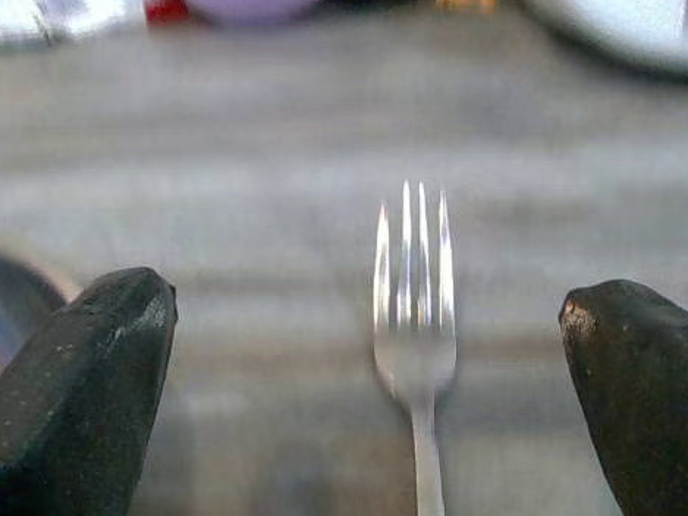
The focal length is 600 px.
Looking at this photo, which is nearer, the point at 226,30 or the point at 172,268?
the point at 172,268

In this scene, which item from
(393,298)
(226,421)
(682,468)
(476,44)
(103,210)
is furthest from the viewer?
(476,44)

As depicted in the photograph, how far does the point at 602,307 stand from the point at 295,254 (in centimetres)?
12.6

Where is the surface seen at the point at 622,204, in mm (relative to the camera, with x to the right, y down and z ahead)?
(106, -20, 233)

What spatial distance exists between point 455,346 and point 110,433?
11.5 cm

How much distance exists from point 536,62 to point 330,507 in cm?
32.2

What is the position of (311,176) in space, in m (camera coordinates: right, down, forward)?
(-0.014, -0.035, 0.254)

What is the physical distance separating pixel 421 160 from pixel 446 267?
81mm

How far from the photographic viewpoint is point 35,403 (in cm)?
6.1

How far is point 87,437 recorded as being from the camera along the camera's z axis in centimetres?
6.6

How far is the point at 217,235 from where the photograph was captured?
217 millimetres

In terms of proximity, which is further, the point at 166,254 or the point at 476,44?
the point at 476,44

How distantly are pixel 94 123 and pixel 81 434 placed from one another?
0.907ft

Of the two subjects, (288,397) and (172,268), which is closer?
(288,397)

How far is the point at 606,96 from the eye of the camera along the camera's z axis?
0.326 metres

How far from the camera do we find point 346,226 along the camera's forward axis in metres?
0.221

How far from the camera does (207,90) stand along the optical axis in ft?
1.125

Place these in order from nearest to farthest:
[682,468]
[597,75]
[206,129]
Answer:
[682,468] < [206,129] < [597,75]

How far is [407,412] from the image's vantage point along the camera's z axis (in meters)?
0.150

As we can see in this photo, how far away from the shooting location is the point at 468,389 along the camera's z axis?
0.156m

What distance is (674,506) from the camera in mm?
74

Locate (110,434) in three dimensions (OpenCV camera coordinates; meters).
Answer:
(-0.029, 0.022, 0.072)

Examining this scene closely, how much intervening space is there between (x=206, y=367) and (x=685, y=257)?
16.1cm
